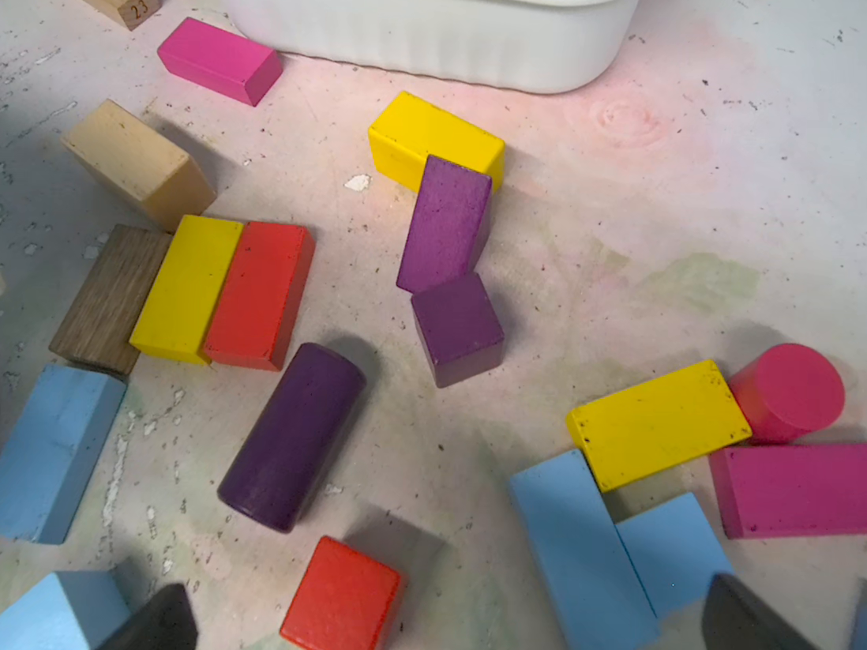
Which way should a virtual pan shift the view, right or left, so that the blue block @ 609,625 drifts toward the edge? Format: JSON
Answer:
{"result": "left"}
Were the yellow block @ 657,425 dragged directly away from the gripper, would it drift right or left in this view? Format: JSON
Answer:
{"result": "right"}
